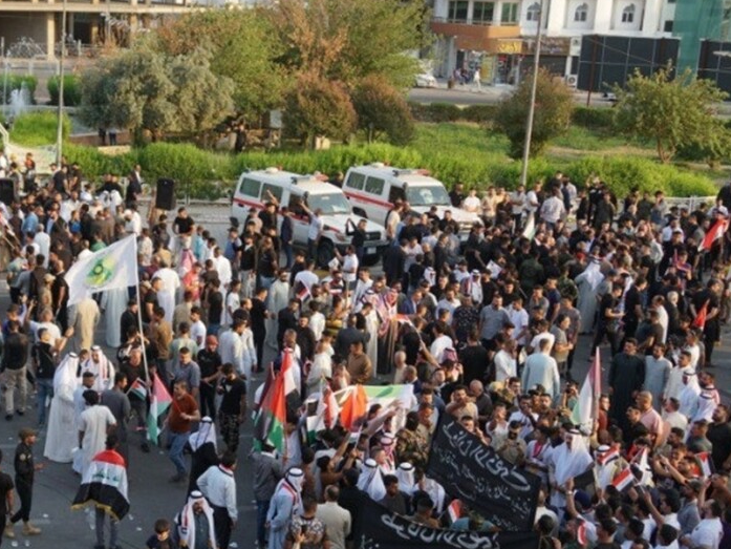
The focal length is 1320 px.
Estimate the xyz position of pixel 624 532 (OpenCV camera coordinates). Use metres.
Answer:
(2.41, 2.40, 12.33)

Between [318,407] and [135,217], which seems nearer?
[318,407]

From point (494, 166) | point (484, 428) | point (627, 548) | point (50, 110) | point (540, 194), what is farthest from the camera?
point (50, 110)

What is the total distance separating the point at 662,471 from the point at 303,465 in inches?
146

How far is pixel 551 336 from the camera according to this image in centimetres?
1794

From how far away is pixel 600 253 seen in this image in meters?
22.5

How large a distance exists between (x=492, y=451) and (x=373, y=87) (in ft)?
104

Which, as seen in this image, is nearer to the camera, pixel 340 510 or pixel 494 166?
pixel 340 510

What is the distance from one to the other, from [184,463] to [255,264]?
6.85 meters

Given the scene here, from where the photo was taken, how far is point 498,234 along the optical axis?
23.2 meters

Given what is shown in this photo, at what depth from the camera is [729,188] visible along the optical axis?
92.6 feet

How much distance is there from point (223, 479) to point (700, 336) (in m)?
9.76

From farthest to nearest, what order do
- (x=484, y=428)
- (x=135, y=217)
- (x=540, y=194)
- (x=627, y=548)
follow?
1. (x=540, y=194)
2. (x=135, y=217)
3. (x=484, y=428)
4. (x=627, y=548)

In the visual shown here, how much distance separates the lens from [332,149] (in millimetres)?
37842

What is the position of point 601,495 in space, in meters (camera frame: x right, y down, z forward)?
(2.35, 2.20, 13.20)

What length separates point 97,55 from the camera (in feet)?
191

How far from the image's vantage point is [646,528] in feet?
40.9

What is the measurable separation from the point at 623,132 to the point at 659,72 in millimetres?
2509

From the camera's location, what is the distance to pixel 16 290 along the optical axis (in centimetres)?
2092

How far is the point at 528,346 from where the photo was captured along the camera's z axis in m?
19.1

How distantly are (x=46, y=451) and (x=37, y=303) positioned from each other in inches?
138

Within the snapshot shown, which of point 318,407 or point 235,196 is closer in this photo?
point 318,407

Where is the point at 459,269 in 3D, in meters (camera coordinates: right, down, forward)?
(1.55, -0.09, 21.76)
